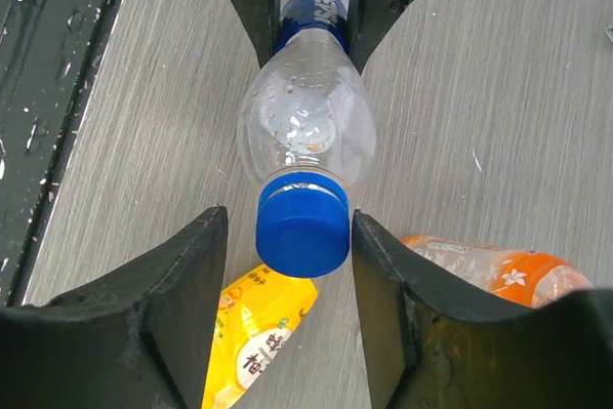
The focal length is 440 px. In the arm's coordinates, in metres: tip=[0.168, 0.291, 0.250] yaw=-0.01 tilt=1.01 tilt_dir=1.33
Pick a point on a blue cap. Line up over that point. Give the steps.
Blue cap: at (303, 222)
Spot straight below the gripper: (286, 220)
Offset right in the picture ≈ -0.001 m
Offset up in the picture ≈ 0.000 m
Picture right, in the arm's axes = (cos(yaw), sin(yaw)) = (cos(-0.01), sin(-0.01)) = (1.000, -0.010)
Picture up, in the arm's axes = (-sin(yaw), cos(yaw)) = (0.010, 1.000)
Move = offset right × picture right + offset up × picture up = -0.001 × (1.000, -0.010) + 0.000 × (0.010, 1.000) = (-0.001, 0.000) m
New position = tip + move = (0.168, 0.291) + (-0.001, 0.000) = (0.167, 0.291) m
Length of the move = √((-0.001)² + 0.000²) = 0.001 m
Lined up already (within 0.02 m)? 0.001 < 0.02, so yes
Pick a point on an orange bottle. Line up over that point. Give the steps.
Orange bottle: at (524, 276)
Spot straight below the gripper: (286, 220)
Offset right in the picture ≈ 0.174 m
Offset up in the picture ≈ -0.036 m
Picture right, in the arm's axes = (cos(yaw), sin(yaw)) = (cos(-0.01), sin(-0.01)) = (1.000, -0.010)
Picture up, in the arm's axes = (-sin(yaw), cos(yaw)) = (0.010, 1.000)
Move = offset right × picture right + offset up × picture up = 0.174 × (1.000, -0.010) + (-0.036) × (0.010, 1.000) = (0.174, -0.038) m
New position = tip + move = (0.168, 0.291) + (0.174, -0.038) = (0.342, 0.253) m
Length of the move = √(0.174² + (-0.038)²) = 0.178 m
Lined up already (within 0.02 m)? 0.178 ≥ 0.02, so no
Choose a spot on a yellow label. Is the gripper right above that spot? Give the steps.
Yellow label: at (267, 301)
Spot straight below the gripper: (286, 220)
Offset right in the picture ≈ 0.048 m (measured parallel to the ground, though from here the point appears left of the landing spot)
Offset up in the picture ≈ -0.066 m
Picture right, in the arm's axes = (cos(yaw), sin(yaw)) = (cos(-0.01), sin(-0.01)) = (1.000, -0.010)
Picture up, in the arm's axes = (-sin(yaw), cos(yaw)) = (0.010, 1.000)
Move = offset right × picture right + offset up × picture up = 0.048 × (1.000, -0.010) + (-0.066) × (0.010, 1.000) = (0.047, -0.066) m
New position = tip + move = (0.168, 0.291) + (0.047, -0.066) = (0.215, 0.225) m
Length of the move = √(0.047² + (-0.066)²) = 0.081 m
Lined up (within 0.02 m)? 0.081 ≥ 0.02, so no
